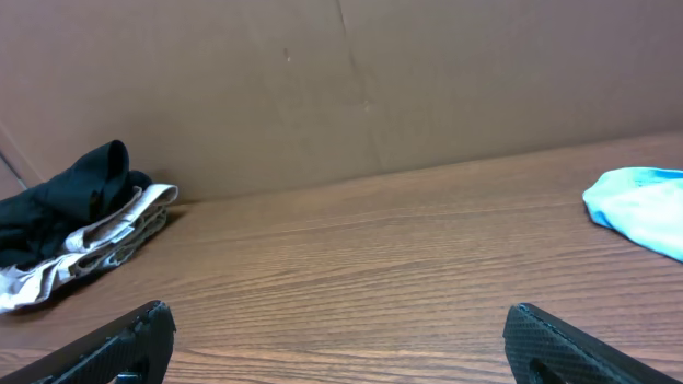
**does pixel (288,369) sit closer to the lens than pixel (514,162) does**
yes

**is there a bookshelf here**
no

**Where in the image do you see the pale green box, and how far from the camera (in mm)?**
I can't tell, because I don't see any pale green box.

